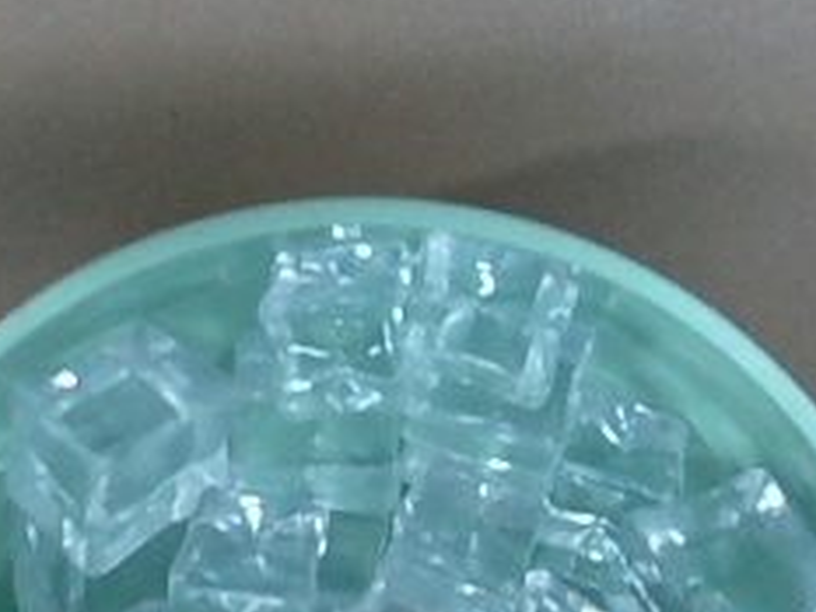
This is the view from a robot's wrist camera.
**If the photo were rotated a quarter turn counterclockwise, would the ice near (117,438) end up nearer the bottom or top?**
Bottom

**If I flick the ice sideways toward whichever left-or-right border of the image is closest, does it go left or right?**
Left

